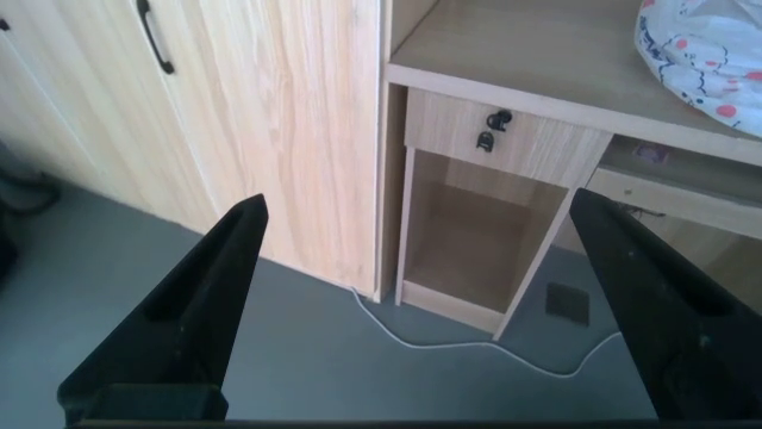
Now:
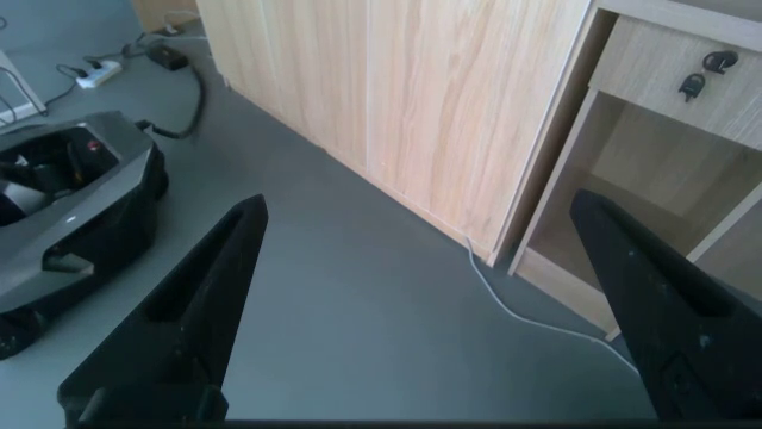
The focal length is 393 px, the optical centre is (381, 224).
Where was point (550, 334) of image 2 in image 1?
[445, 353]
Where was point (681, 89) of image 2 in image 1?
[478, 145]
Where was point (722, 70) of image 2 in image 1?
[503, 128]
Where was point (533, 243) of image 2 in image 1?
[409, 275]
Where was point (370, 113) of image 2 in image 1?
[212, 189]
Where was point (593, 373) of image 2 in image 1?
[489, 378]
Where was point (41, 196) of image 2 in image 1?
out of view
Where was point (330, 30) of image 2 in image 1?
[135, 114]
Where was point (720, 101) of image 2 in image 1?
[512, 150]
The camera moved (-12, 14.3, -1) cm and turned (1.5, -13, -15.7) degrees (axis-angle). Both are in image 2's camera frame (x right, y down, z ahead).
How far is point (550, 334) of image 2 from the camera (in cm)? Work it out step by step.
Same point in image 1: (445, 353)
Lens distortion: small
Corrected for the turn = (445, 353) rotated by (-1.5, 13, 15.7) degrees = (499, 398)
Disparity in y = 398 - 334 = 64 px
Pixels from centre = 398 - 224 = 174 px
Depth = (focal length · move down - pixels from centre · move ahead) / disparity = (393 · 14.3 - 174 · (-1)) / 64 = (5619.9 - (-174)) / 64 = 5793.9 / 64 = 90.5 cm
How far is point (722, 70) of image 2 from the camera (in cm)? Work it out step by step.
Same point in image 1: (503, 128)
Lens distortion: small
Corrected for the turn = (503, 128) rotated by (-1.5, 13, 15.7) degrees = (632, 182)
Disparity in y = 182 - 70 = 112 px
Pixels from centre = 182 - 224 = -42 px
Depth = (focal length · move down - pixels from centre · move ahead) / disparity = (393 · 14.3 - (-42) · (-1)) / 112 = (5619.9 - 42) / 112 = 5577.9 / 112 = 49.8 cm
